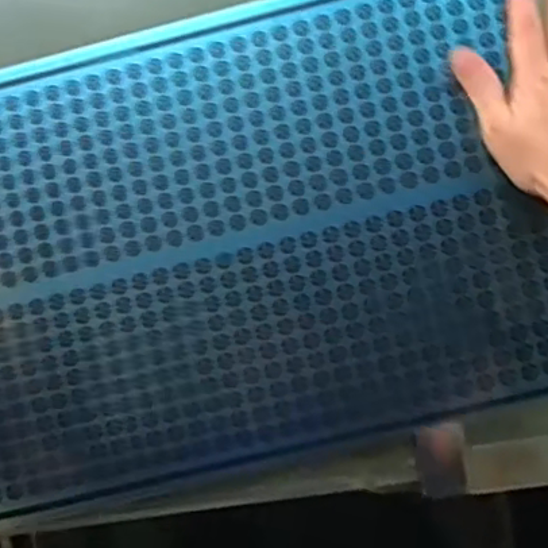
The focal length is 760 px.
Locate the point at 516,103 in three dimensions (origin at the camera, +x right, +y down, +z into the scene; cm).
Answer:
(15.4, -11.0, 49.1)

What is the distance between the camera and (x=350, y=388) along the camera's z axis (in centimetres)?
51.3

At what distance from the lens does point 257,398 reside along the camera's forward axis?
0.513 meters

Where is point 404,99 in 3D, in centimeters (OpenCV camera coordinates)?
(8.7, -11.8, 51.0)

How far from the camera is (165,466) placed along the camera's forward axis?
51.6 centimetres

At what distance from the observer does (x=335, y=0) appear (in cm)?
51.0

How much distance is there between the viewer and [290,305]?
0.513 meters

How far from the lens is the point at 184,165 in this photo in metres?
0.512

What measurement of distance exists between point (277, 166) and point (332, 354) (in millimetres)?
131

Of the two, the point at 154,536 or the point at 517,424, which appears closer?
the point at 517,424

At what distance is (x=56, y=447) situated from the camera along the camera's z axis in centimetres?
51.5

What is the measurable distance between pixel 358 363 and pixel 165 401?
0.132 m

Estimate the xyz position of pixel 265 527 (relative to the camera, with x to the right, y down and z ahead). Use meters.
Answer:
(-0.016, 0.402, 1.230)

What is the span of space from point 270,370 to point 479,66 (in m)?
0.239

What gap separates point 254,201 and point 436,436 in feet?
0.642

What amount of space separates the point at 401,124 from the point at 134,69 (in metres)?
0.186

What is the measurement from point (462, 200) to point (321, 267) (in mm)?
103

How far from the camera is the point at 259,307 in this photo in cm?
51.2

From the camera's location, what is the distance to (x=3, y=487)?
51.8cm

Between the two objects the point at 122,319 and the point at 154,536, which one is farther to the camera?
the point at 154,536

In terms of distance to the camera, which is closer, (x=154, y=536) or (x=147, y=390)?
(x=147, y=390)
